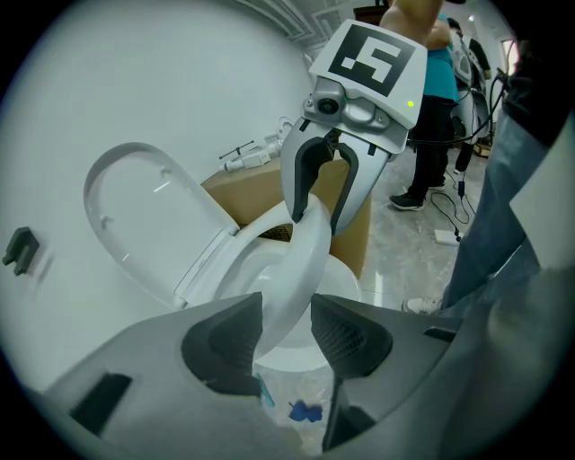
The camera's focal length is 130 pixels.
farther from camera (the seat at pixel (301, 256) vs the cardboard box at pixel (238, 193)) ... The cardboard box
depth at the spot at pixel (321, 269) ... 0.117 m
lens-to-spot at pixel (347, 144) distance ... 0.102 m
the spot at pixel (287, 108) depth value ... 1.293 m
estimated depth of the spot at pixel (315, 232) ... 0.127 m
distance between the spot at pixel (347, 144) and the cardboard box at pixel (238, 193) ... 0.438 m
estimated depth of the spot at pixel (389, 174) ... 1.284 m
